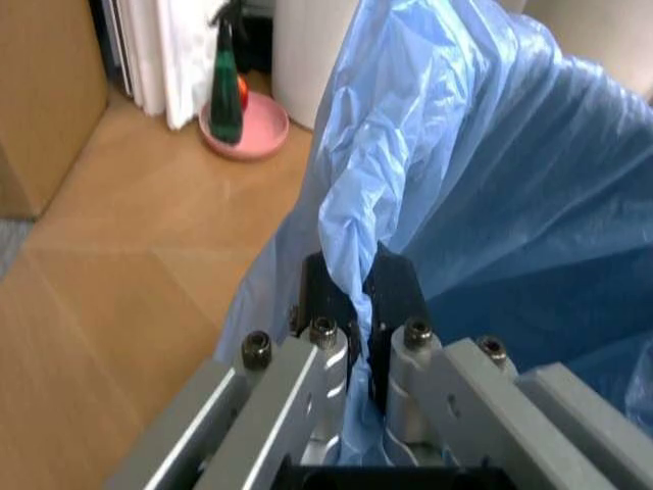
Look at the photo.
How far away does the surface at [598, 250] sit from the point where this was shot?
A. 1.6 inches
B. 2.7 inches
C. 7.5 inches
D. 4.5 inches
C
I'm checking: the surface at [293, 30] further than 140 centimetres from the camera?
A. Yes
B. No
B
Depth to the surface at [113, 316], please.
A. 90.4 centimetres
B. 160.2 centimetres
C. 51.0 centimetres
C
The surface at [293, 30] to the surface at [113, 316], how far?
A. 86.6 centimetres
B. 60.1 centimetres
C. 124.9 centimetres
B
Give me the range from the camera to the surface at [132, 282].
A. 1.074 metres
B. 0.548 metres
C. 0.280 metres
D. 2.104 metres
B
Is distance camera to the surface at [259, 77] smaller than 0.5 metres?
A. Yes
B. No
B
